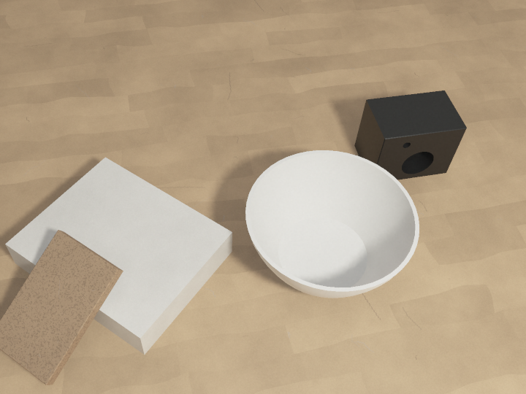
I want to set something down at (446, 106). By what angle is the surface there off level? around 0°
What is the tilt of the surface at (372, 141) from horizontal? around 90°
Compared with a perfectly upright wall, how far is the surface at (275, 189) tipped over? around 23°
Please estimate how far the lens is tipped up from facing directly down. around 38°
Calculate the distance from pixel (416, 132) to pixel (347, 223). around 3 inches
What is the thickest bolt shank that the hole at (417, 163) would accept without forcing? around 1 inch
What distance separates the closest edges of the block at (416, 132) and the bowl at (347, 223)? around 1 inch
